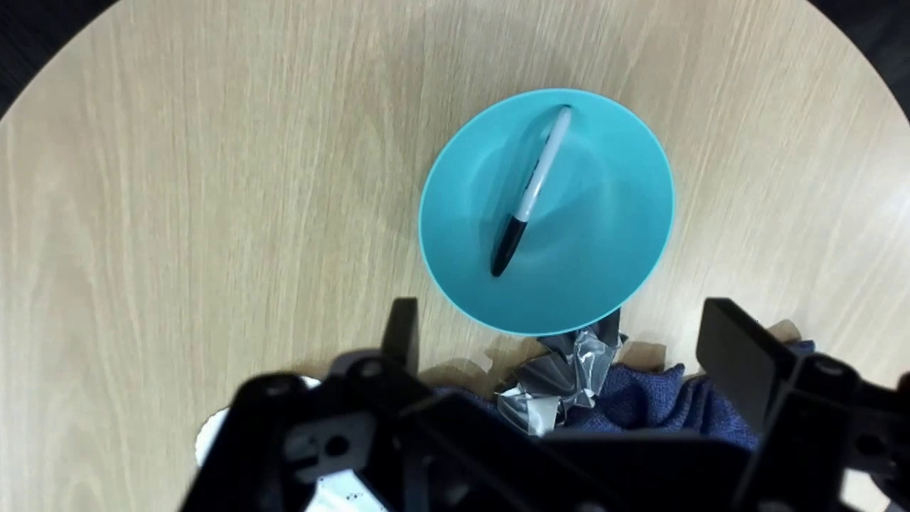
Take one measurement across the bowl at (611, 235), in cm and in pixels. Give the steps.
Actual size ≈ 16.7 cm
Edges: (458, 308), (635, 115)
Apparent size = √((635 - 458)² + (308 - 115)²) = 262 px
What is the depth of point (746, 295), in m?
0.45
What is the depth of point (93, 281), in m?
0.39
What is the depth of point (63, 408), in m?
0.43
